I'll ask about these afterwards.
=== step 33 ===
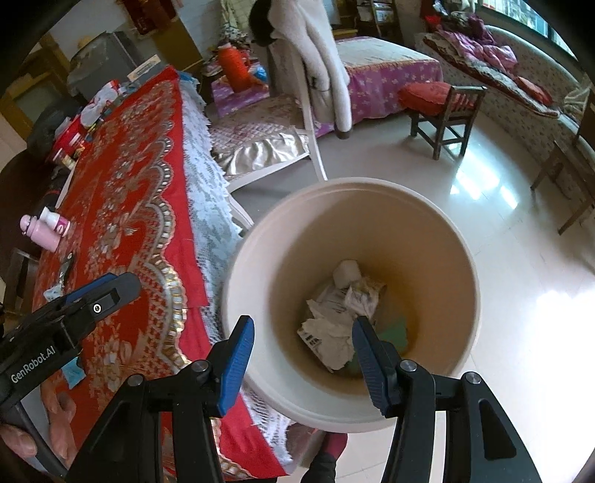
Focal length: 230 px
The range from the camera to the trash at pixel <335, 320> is 0.379m.
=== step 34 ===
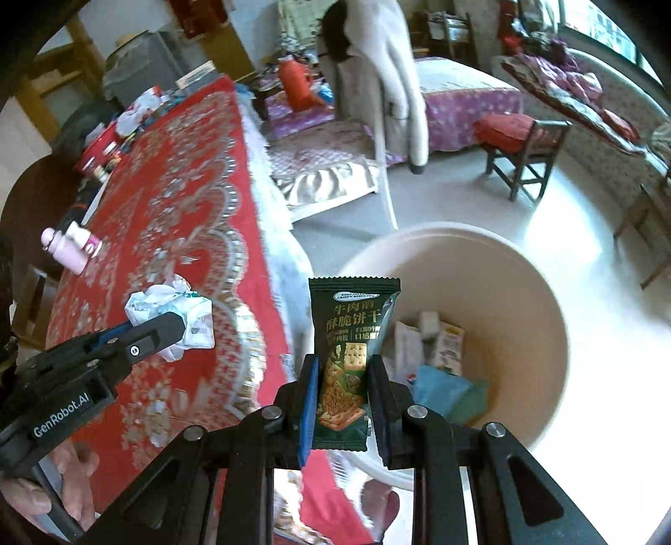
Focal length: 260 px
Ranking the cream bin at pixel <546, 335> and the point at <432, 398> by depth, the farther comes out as the point at <432, 398>.
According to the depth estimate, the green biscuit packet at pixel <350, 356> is 0.109m from the camera.
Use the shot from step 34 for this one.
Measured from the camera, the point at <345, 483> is 0.182m away.
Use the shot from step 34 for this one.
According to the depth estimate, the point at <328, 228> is 1.206m from the camera.
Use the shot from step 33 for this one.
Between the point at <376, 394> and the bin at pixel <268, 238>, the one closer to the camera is the point at <376, 394>.
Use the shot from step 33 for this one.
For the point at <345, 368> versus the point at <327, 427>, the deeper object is the point at <345, 368>.
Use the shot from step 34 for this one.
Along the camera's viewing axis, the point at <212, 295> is 0.232m out.
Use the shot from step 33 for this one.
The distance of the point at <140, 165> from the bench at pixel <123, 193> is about 0.068m.
